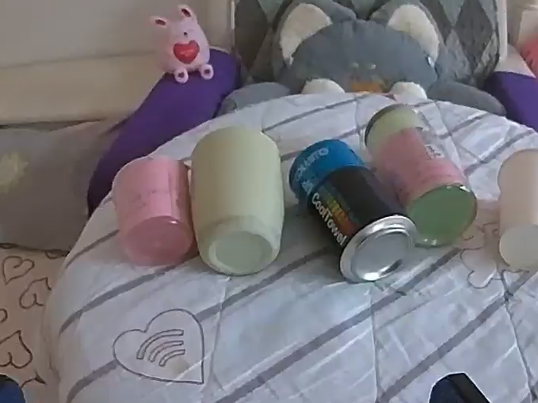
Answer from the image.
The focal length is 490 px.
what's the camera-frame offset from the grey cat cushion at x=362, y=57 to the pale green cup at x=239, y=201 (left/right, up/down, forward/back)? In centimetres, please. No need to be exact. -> 28 cm left / 36 cm down / 61 cm back.
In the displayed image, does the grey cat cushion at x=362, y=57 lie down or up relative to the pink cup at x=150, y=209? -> Up.
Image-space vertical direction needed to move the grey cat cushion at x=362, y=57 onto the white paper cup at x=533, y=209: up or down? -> Down.
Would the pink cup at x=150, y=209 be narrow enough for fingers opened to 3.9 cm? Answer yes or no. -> No.
